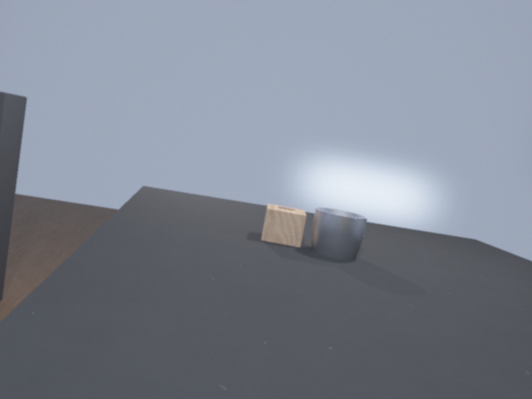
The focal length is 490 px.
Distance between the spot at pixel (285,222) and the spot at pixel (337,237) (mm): 104
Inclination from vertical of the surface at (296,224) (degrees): 0
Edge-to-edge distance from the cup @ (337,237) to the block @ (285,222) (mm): 15
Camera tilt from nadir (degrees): 84
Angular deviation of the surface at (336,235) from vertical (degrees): 4
